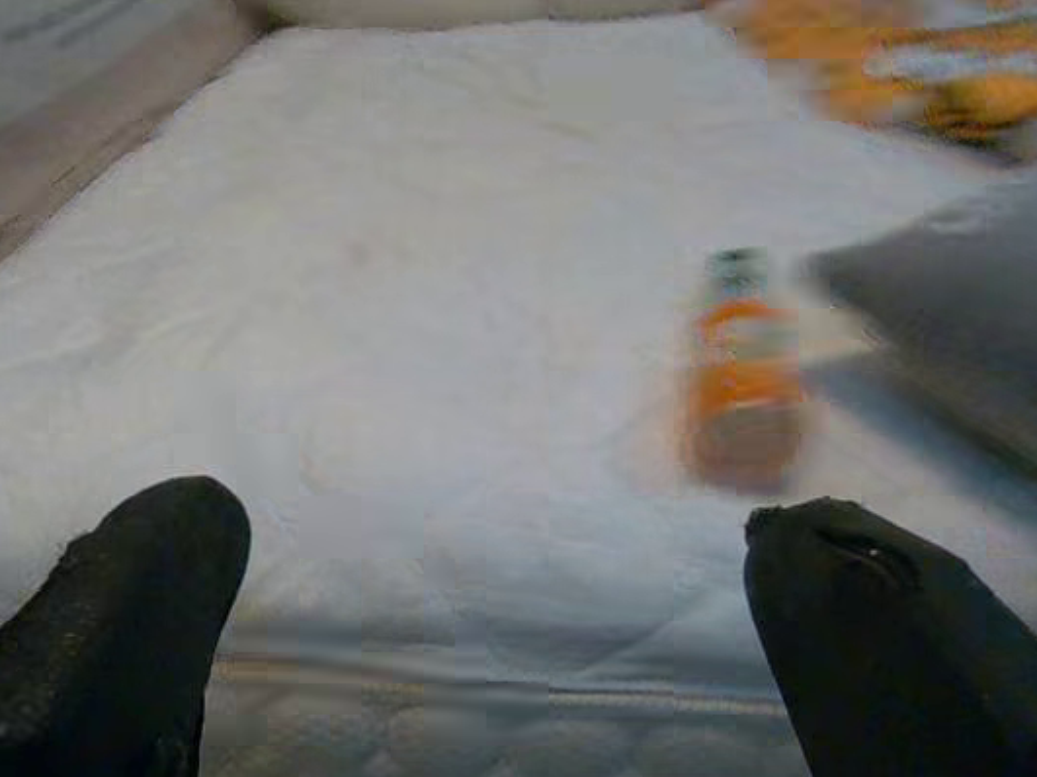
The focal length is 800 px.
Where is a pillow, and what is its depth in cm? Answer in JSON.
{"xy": [952, 289], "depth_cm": 36.0}
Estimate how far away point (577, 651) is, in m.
0.40
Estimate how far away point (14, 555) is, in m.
0.41
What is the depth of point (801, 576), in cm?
8.9
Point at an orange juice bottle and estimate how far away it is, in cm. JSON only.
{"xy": [746, 401], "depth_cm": 37.9}
